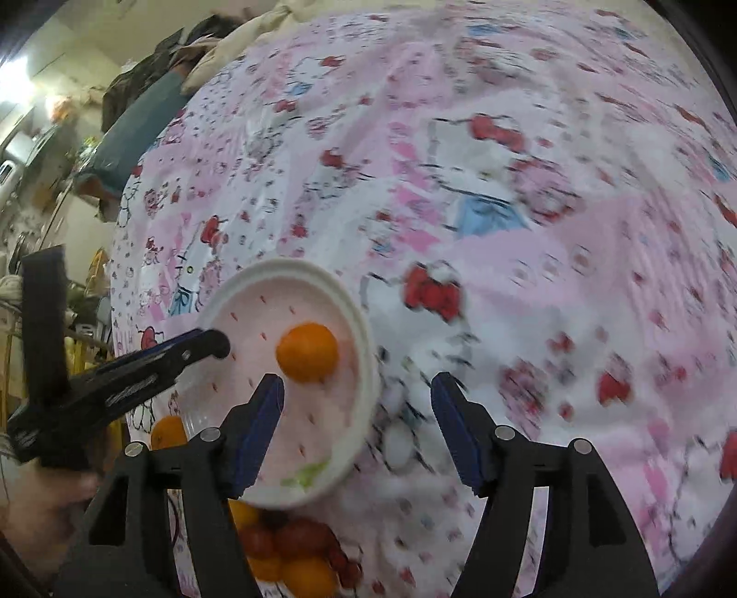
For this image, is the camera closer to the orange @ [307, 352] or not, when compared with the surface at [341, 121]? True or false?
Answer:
true
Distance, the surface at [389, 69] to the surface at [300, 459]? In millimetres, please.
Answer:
approx 415 mm
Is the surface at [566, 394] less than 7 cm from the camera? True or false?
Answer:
false
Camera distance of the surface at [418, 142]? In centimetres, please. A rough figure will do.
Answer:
The camera is 23 cm from the surface at [418, 142].
